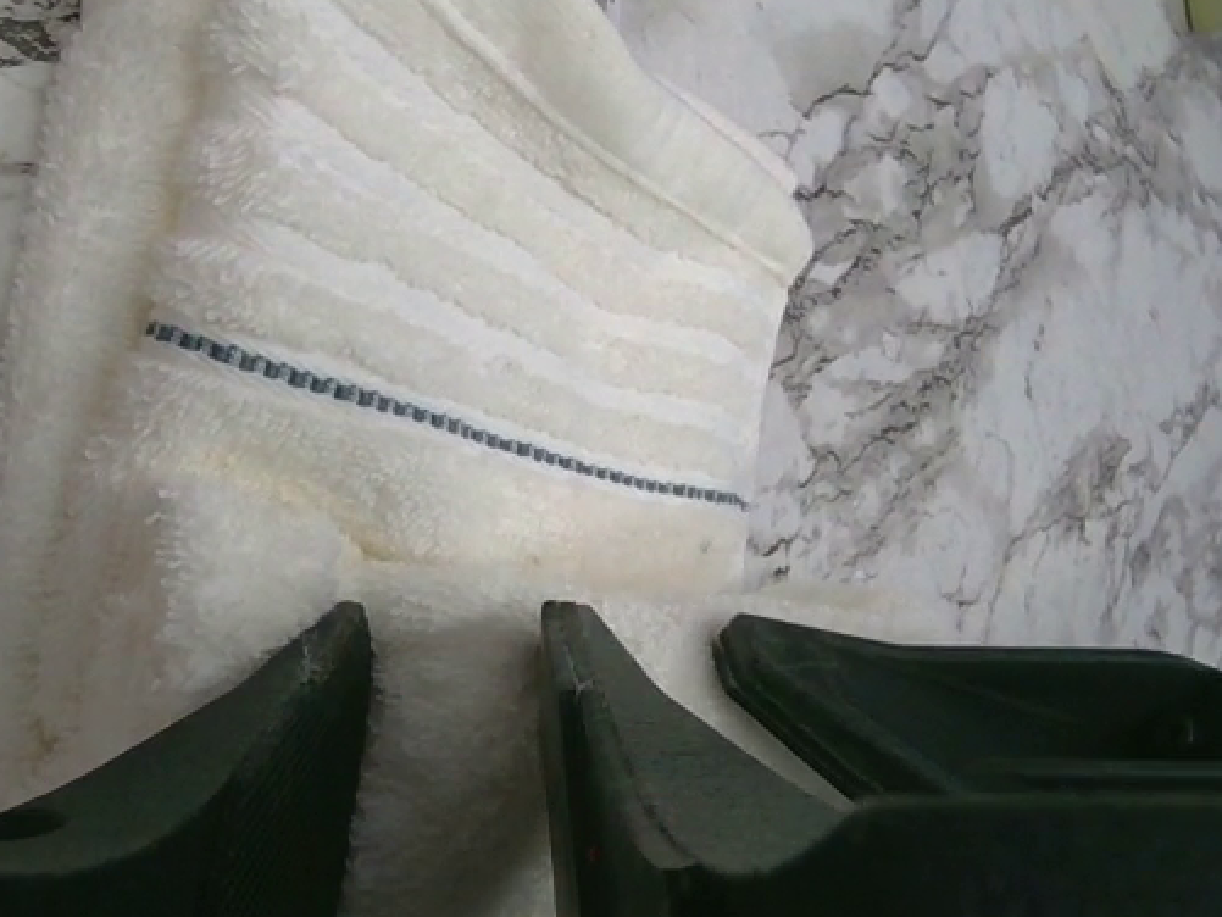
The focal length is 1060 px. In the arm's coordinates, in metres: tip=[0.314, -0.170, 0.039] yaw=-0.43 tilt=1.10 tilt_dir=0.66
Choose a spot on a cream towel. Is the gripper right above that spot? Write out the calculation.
Cream towel: at (418, 259)
Going straight down, the gripper lands at: (450, 624)
Gap right in the image ≈ 0.000 m
Gap up in the image ≈ 0.053 m
Image right, in the arm's axes = (cos(yaw), sin(yaw)) = (cos(-0.43), sin(-0.43)) = (0.909, -0.417)
Image up, in the arm's axes = (-sin(yaw), cos(yaw)) = (0.417, 0.909)
Move = gap right · image right + gap up · image up = 0.000 · (0.909, -0.417) + 0.053 · (0.417, 0.909) = (0.022, 0.048) m
Target = tip + move = (0.314, -0.170) + (0.022, 0.048) = (0.336, -0.122) m
Length of the move = √(0.022² + 0.048²) = 0.053 m
Lined up (within 0.02 m)? 0.053 ≥ 0.02, so no
